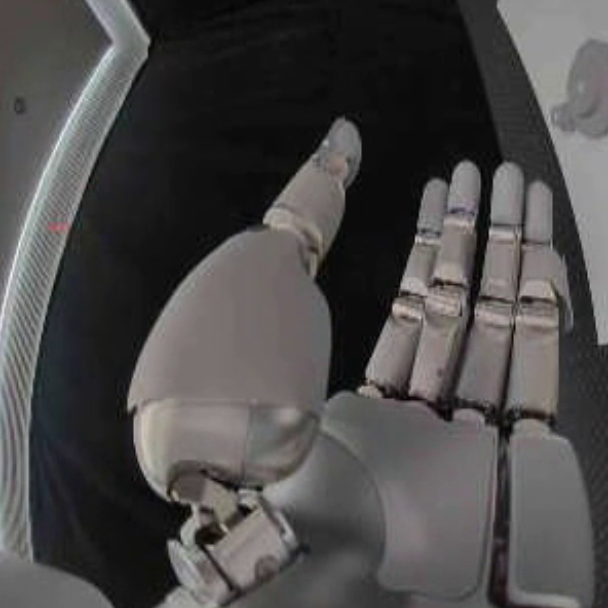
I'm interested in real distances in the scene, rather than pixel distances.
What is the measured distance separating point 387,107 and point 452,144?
9.07 inches

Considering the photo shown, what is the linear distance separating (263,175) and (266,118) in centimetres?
19.6

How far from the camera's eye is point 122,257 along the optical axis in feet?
3.61

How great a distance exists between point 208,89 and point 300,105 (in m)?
0.51

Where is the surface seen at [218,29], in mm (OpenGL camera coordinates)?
(-486, 1083, -1133)

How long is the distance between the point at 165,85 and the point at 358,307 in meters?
1.37

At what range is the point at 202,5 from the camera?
1.11 m

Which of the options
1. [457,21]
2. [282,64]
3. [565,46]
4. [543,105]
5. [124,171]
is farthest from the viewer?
[124,171]

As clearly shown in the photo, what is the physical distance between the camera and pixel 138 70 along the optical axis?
1371 millimetres

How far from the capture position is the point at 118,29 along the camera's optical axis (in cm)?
120.8

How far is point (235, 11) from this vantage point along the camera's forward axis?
111.3 cm

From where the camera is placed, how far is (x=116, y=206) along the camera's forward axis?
3.874ft

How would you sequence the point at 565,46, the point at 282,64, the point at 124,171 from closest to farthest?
the point at 565,46 → the point at 282,64 → the point at 124,171

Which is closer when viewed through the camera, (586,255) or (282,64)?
(586,255)

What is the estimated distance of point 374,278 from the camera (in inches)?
28.25

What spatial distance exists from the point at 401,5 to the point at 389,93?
39.2 cm

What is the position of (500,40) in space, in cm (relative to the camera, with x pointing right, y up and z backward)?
(23.3, 24.9, -22.0)

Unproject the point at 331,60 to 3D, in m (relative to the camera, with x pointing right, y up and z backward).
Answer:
(0.081, 0.699, -0.857)

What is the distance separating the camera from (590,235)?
0.14 meters

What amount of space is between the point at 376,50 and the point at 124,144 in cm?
131.6

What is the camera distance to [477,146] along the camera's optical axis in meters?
0.65

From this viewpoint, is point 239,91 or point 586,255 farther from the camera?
point 239,91

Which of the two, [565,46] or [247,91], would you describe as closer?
[565,46]
